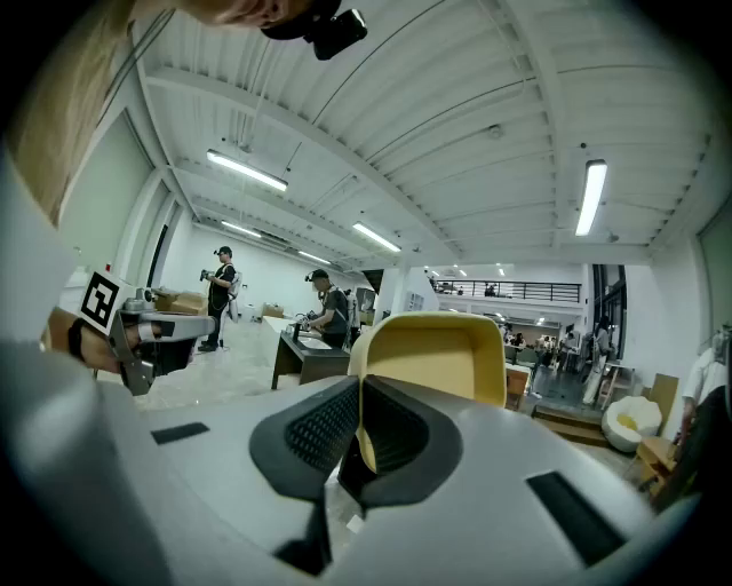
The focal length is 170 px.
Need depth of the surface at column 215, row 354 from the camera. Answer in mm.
2378 mm
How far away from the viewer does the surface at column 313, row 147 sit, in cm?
162.1 cm
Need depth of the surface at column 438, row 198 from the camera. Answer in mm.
2346 mm
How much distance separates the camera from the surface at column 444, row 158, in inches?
63.5 in
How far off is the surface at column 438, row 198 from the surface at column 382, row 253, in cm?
283.8 cm
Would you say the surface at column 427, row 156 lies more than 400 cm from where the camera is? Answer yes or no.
no
